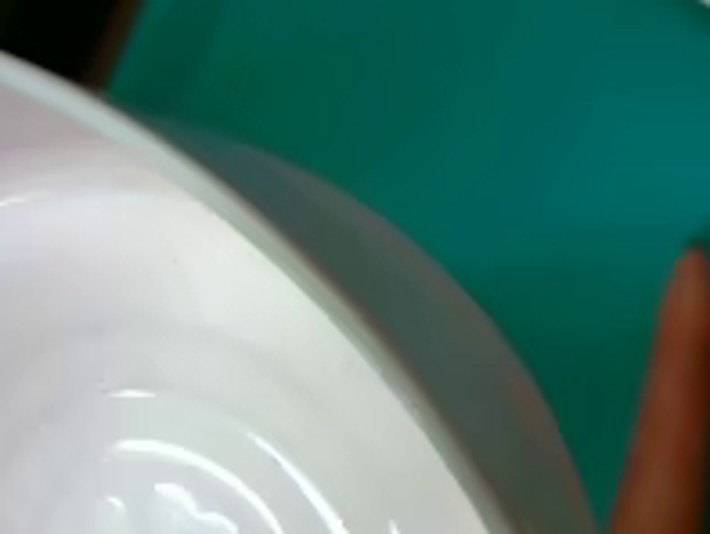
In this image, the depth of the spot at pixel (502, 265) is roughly 311 millimeters.
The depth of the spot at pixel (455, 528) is 128 millimeters.
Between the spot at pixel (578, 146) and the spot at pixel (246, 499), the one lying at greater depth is the spot at pixel (578, 146).
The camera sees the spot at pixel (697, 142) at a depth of 286 millimeters.
